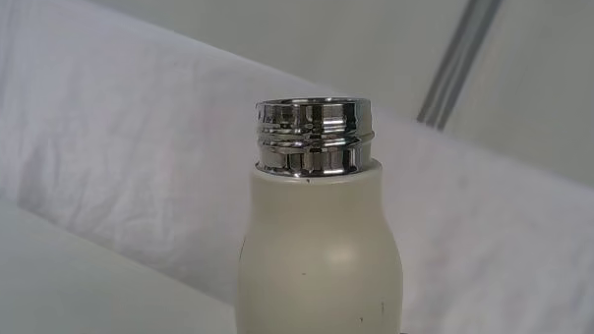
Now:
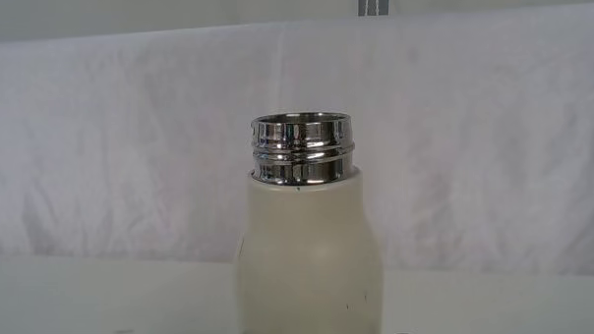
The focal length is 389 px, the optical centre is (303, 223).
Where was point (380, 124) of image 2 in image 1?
[408, 226]
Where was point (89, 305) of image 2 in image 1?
[62, 291]
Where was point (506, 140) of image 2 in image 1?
[514, 288]
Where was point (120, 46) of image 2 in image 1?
[199, 55]
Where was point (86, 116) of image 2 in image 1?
[135, 101]
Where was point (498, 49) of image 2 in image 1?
[536, 206]
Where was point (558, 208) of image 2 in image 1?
out of view
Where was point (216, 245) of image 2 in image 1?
[206, 271]
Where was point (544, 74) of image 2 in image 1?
[568, 244]
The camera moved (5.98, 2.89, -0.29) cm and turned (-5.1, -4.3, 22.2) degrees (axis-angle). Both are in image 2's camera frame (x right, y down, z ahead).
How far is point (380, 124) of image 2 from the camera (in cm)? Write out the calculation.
In image 1: (408, 226)
Lens distortion: small
Without the rotation = (408, 226) rotated by (5.1, 4.3, -22.2) degrees = (427, 145)
Shift in x = 427 - 380 = 47 px
Pixels from centre = 427 - 303 = 124 px
Depth = (focal length * move right - pixels from centre * move ahead) / shift = (389 * 5.98 - 124 * (-0.29)) / 47 = (2326.22 - (-35.96)) / 47 = 2362.18 / 47 = 50.3 cm
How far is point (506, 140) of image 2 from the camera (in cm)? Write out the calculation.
In image 1: (514, 288)
Lens distortion: small
Without the rotation = (514, 288) rotated by (5.1, 4.3, -22.2) degrees = (555, 162)
Shift in x = 555 - 506 = 49 px
Pixels from centre = 555 - 303 = 252 px
Depth = (focal length * move right - pixels from centre * move ahead) / shift = (389 * 5.98 - 252 * (-0.29)) / 49 = (2326.22 - (-73.08)) / 49 = 2399.3 / 49 = 49.0 cm
